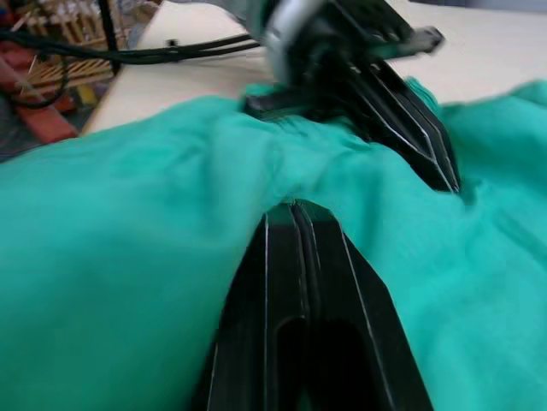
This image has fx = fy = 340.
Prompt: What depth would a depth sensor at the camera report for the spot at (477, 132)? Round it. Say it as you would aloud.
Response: thirteen centimetres

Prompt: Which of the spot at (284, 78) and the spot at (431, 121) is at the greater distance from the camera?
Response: the spot at (284, 78)

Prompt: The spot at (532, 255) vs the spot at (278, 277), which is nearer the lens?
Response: the spot at (278, 277)

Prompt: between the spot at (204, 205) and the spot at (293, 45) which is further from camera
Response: the spot at (293, 45)

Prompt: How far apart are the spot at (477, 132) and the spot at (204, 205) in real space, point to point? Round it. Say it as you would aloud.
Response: eleven centimetres

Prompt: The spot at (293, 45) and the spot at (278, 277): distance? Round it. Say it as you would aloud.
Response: twelve centimetres

